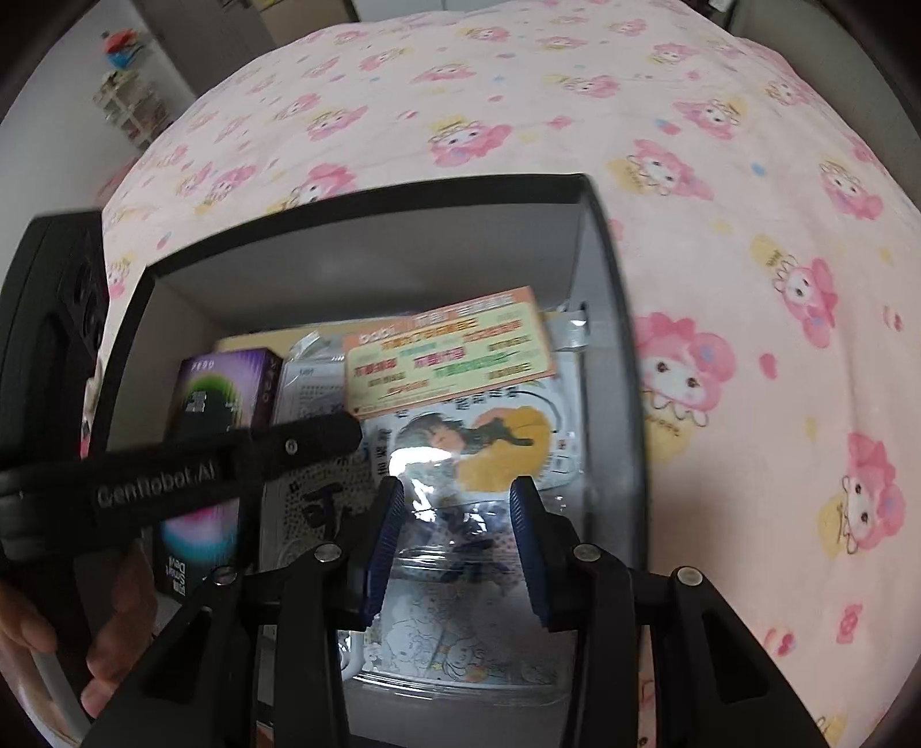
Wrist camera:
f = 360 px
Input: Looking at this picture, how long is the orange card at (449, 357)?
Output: About 106 millimetres.
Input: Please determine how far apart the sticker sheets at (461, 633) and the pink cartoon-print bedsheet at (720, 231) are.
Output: About 325 millimetres.
